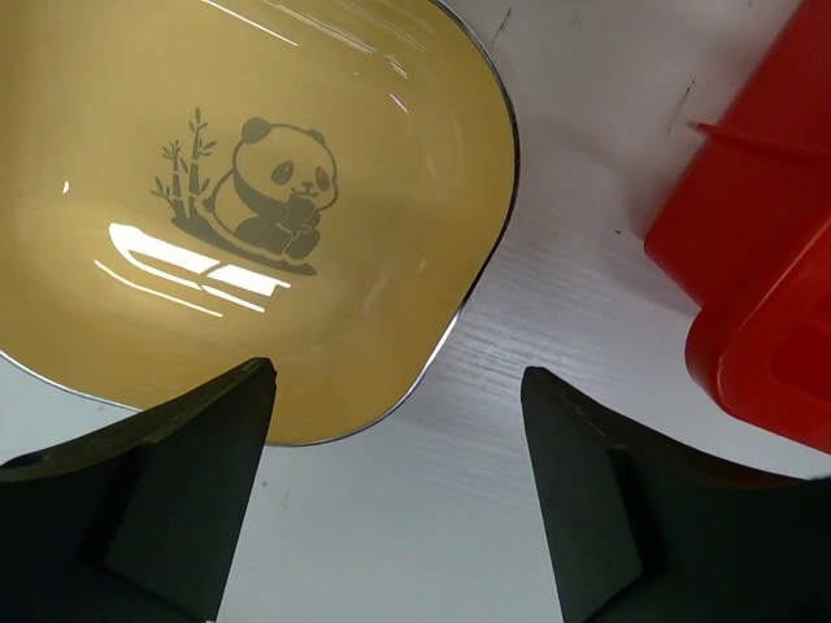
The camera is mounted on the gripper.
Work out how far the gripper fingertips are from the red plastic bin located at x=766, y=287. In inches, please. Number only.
3.7
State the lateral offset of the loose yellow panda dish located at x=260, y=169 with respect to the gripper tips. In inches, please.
1.7 left
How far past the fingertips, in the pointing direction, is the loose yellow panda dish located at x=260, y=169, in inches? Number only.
2.2
